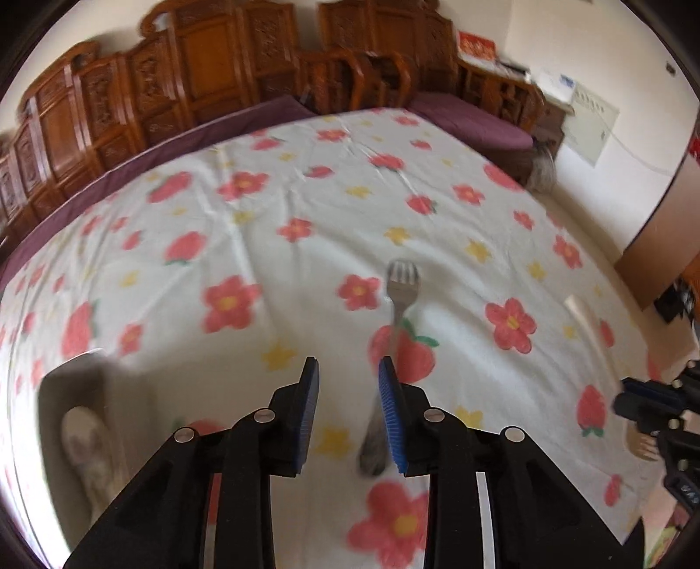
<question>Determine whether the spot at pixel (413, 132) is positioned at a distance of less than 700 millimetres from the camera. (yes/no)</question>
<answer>yes</answer>
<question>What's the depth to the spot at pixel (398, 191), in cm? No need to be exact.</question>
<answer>roughly 30 centimetres</answer>
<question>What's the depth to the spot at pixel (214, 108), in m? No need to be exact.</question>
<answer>roughly 0.74 metres</answer>
